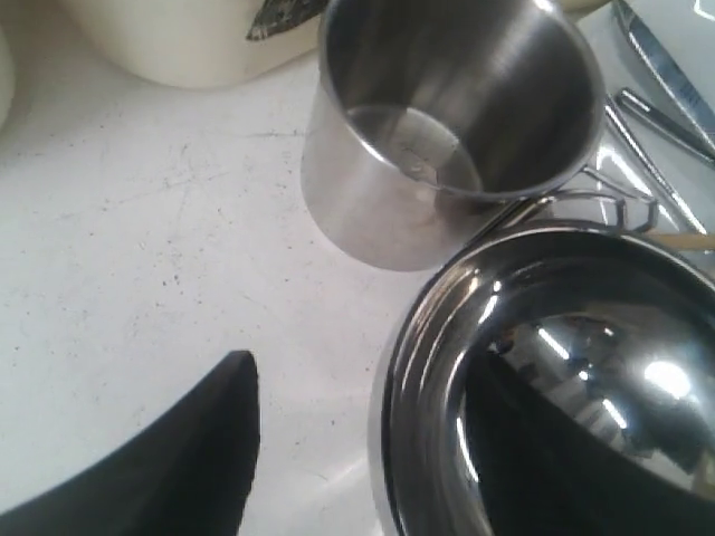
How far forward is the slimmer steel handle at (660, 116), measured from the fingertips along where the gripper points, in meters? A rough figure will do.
Close to 0.15 m.
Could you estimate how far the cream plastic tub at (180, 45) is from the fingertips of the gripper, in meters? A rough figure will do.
About 0.13 m straight-line.
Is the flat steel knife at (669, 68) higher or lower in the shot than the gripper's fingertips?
In the shot, the flat steel knife at (669, 68) appears higher than the gripper's fingertips.
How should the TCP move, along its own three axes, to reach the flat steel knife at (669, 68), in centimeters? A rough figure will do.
The TCP reaches the flat steel knife at (669, 68) after a tool-frame translation of 14 cm right, 6 cm up and 17 cm forward.
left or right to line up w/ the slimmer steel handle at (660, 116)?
Right, that's it.
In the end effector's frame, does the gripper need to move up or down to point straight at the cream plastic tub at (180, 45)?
To aim directly at the cream plastic tub at (180, 45), the end effector must shift, in its own frame, up.
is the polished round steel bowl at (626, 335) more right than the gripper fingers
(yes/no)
yes
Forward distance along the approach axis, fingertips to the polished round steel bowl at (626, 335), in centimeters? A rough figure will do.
About 4 cm, forward only.
